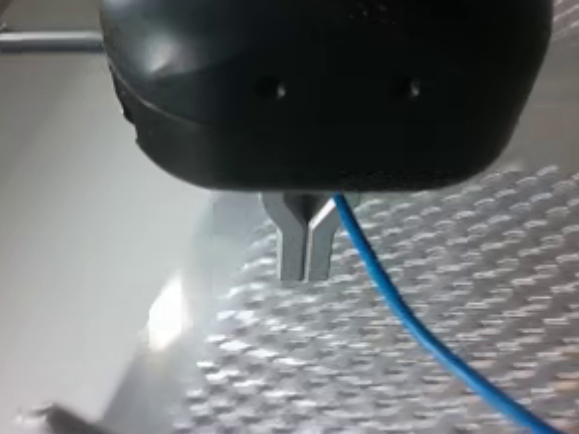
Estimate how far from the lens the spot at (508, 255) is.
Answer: 35.2 centimeters
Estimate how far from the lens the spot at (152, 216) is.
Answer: 49.3 centimeters
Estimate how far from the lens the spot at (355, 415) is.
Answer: 32.5 centimeters
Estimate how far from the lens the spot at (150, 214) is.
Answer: 49.5 centimeters
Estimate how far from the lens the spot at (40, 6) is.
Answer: 244.6 centimeters
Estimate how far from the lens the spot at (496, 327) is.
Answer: 32.9 centimeters
